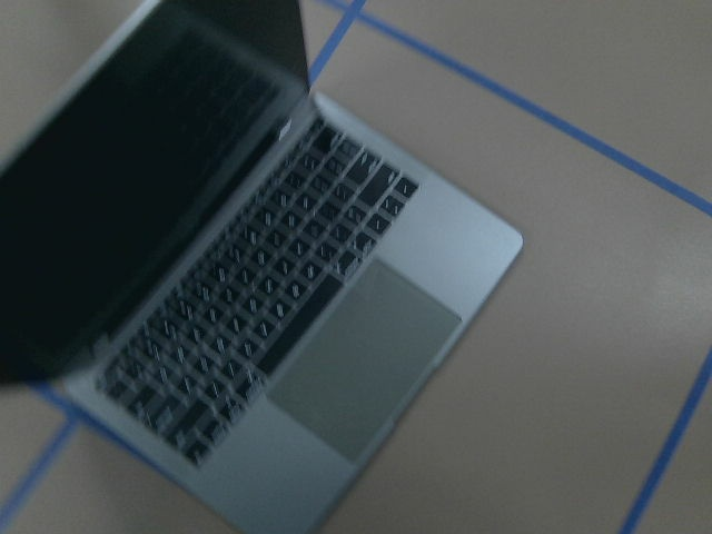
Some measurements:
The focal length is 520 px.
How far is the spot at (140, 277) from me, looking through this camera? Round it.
35 cm
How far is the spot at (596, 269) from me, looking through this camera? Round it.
41 cm
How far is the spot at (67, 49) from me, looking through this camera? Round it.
39 cm
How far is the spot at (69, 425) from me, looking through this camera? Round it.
36 cm
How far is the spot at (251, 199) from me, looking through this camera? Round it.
39 cm
